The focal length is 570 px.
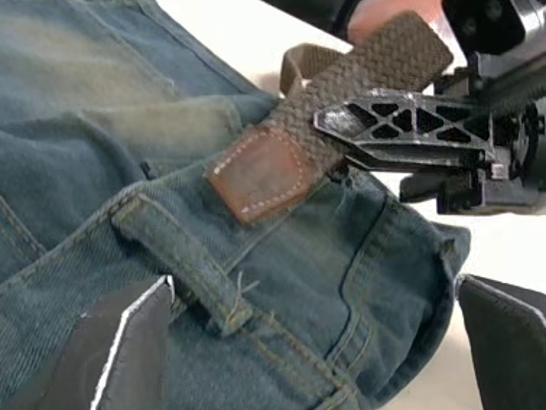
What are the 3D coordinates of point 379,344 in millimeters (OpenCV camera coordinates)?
(47, 63, 251)

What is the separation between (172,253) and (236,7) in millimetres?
444

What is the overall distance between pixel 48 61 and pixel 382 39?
19.5 centimetres

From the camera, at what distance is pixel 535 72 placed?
9.19 inches

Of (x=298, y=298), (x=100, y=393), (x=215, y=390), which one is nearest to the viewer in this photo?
(x=100, y=393)

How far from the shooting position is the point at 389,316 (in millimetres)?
269

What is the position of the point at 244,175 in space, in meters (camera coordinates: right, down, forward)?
(-0.012, -0.012, 0.238)

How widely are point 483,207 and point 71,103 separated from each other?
21.5cm

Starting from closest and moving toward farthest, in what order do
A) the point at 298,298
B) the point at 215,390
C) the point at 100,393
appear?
1. the point at 100,393
2. the point at 215,390
3. the point at 298,298

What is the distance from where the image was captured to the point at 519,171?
259 mm

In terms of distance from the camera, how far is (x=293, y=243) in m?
0.28

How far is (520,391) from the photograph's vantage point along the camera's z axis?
0.08 meters

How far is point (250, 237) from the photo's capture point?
0.26m

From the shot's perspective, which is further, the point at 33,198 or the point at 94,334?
the point at 33,198

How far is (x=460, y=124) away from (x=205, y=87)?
0.20 m

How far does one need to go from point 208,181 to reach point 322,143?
5.1 cm

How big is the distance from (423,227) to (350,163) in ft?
0.29

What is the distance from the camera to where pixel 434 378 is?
0.26m

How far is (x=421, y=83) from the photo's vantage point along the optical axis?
256 millimetres

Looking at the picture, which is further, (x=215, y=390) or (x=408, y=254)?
(x=408, y=254)

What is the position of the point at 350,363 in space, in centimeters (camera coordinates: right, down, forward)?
(3.2, 6.6, 23.2)

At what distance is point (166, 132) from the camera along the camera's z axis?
32.2 cm

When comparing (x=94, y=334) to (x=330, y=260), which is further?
(x=330, y=260)
